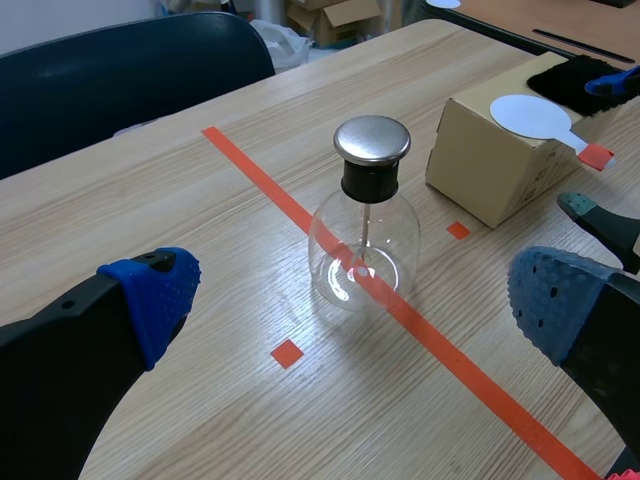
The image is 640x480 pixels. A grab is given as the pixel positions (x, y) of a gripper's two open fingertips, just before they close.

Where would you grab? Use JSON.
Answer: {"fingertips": [[314, 176], [423, 178]]}

